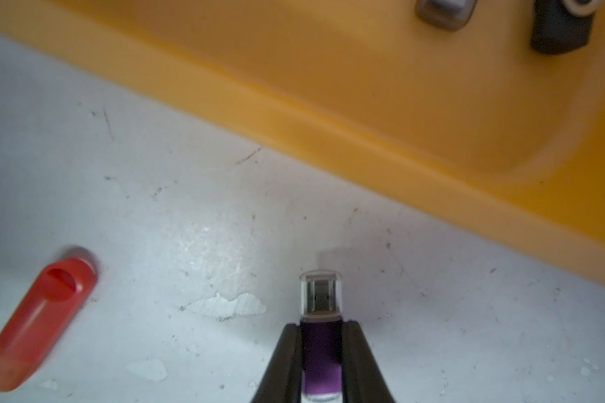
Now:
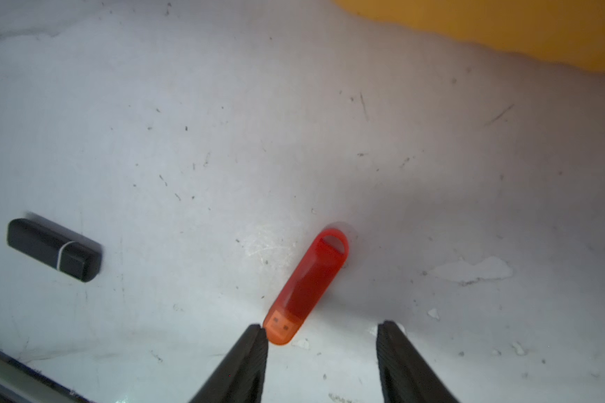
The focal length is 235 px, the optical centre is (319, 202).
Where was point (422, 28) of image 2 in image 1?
[168, 50]
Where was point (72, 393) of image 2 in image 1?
out of view
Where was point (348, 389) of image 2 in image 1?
out of view
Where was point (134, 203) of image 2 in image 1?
out of view
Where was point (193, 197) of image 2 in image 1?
out of view
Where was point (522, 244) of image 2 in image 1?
[273, 282]
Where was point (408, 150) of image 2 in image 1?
[160, 179]
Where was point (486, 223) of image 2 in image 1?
[240, 261]
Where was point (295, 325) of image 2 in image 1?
[24, 369]
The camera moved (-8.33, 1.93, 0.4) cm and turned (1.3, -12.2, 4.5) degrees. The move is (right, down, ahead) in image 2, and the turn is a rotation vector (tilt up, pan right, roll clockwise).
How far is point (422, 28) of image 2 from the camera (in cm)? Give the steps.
In image 1: (168, 50)
Lens distortion: small, but non-square pixels can throw off triangulation
Depth ≈ 9.6 cm
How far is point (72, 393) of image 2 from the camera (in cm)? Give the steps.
In image 1: out of view, so can't triangulate
Depth ≈ 16.7 cm
